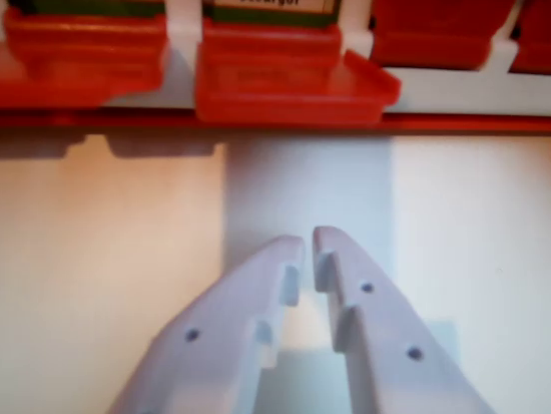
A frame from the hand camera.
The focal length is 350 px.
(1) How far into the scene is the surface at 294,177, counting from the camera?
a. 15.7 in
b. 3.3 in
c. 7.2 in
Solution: b.
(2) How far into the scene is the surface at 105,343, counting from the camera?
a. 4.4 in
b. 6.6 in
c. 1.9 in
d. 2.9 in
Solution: d.
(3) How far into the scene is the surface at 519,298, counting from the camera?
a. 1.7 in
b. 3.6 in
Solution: b.
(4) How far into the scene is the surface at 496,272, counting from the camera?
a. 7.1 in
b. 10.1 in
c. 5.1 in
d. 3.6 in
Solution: d.
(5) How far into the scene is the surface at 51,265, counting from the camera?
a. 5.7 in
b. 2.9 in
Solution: b.
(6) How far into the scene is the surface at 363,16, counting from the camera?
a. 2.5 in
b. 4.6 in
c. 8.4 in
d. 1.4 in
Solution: a.
